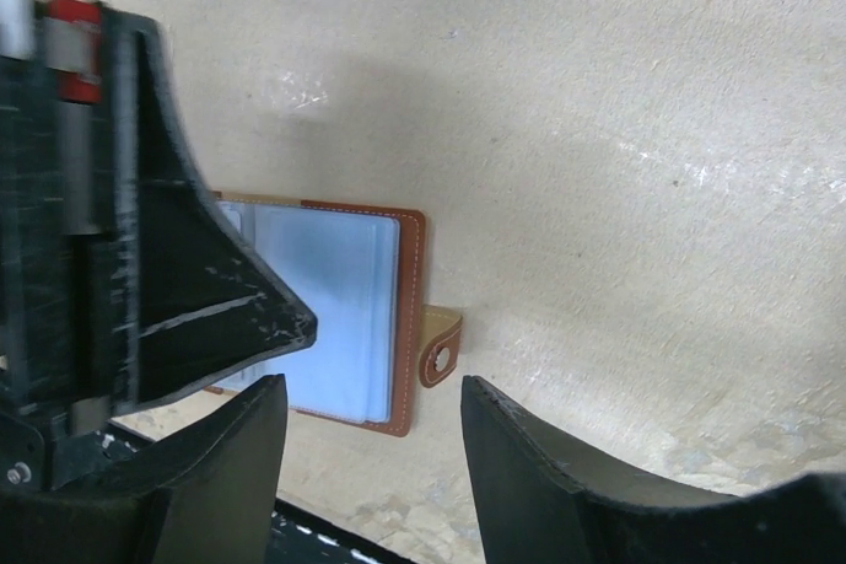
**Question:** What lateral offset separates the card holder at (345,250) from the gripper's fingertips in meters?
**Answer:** Left by 0.012 m

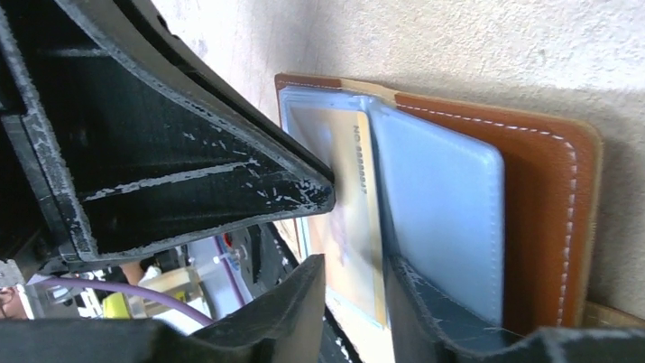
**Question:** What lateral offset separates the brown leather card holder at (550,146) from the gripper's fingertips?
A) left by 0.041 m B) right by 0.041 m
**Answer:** B) right by 0.041 m

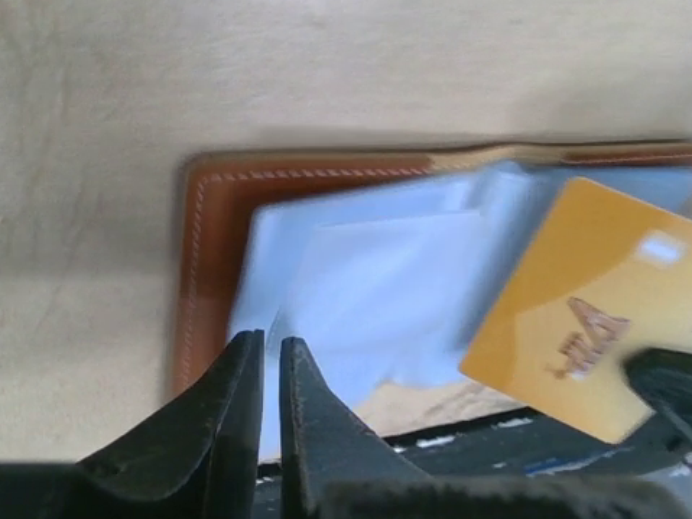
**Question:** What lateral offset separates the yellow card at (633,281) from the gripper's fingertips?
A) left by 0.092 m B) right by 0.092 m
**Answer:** B) right by 0.092 m

